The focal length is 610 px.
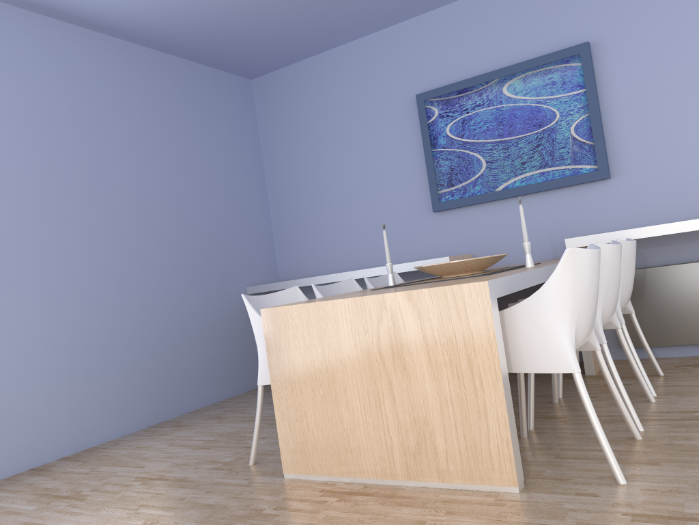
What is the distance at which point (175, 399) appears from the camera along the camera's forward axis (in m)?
4.27

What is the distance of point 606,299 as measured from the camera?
8.64 feet

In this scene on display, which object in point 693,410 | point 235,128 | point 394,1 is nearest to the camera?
point 693,410

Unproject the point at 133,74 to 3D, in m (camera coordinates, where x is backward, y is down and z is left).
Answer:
(-4.35, -1.35, 1.55)

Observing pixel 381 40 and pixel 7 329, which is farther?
pixel 381 40

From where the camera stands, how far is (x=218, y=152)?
4996 millimetres

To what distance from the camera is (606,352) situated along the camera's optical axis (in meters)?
2.56

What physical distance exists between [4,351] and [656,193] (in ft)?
13.1

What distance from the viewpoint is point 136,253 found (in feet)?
13.6

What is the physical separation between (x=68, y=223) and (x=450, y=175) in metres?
2.63

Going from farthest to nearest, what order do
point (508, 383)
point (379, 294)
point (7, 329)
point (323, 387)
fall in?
point (7, 329)
point (323, 387)
point (379, 294)
point (508, 383)

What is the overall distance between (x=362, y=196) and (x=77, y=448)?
2.75 metres

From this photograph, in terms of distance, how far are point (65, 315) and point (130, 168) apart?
1.13 meters

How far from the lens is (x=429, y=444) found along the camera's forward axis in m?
2.19

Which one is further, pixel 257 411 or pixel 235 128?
pixel 235 128

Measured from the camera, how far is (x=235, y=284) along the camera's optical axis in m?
4.96

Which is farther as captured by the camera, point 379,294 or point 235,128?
point 235,128

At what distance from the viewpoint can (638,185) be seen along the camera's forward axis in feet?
12.8

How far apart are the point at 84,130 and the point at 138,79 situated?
665 millimetres

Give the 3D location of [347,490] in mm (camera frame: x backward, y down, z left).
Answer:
(-2292, 862, 9)

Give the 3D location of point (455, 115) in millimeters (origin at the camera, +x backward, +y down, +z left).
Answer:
(-4442, -1079, -779)

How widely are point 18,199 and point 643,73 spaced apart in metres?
3.89

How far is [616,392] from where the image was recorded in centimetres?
241
